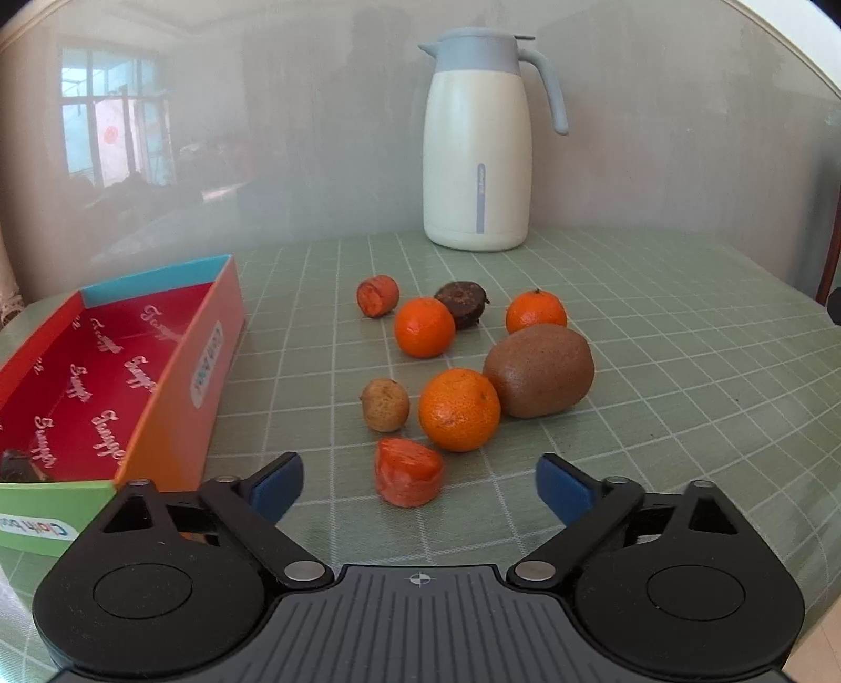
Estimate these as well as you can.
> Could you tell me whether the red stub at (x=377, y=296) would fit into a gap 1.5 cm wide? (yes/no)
No
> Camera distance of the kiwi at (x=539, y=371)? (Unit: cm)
18.2 cm
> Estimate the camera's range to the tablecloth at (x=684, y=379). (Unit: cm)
22.3 cm
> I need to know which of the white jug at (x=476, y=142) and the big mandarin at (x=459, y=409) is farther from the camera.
The white jug
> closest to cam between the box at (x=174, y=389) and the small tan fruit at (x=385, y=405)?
The box
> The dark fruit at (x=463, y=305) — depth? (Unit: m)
0.267 m
